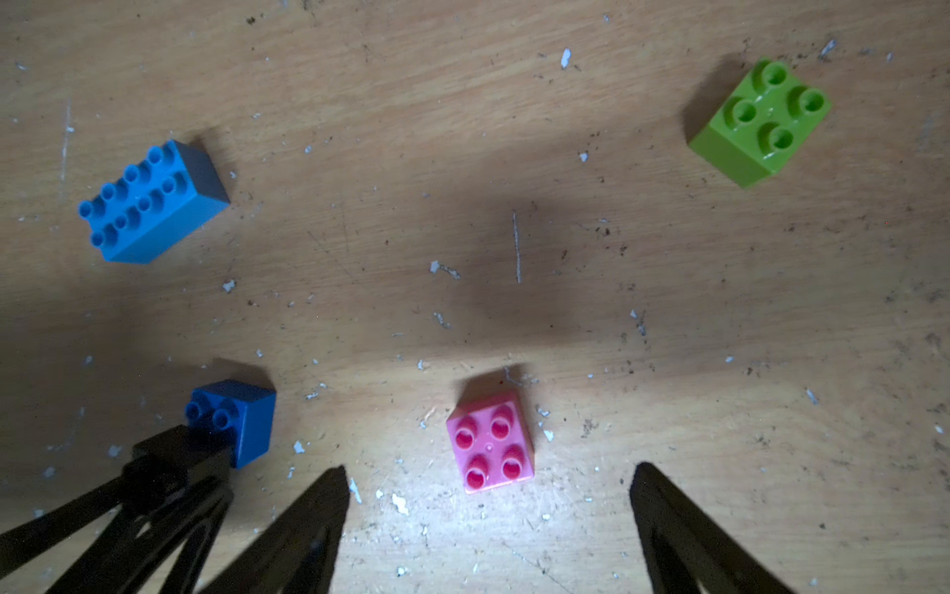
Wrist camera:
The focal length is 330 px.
In the wrist camera image, does the green brick at pixel (760, 121) need to be moved right or left to be at the lego bricks?
Left
In the frame, which way do you look from the green brick at pixel (760, 121) to find the lego bricks: down or up?
Down
would the gripper's fingertips end up beyond the green brick at pixel (760, 121) after going 200 mm forward? (Y/N)
Y
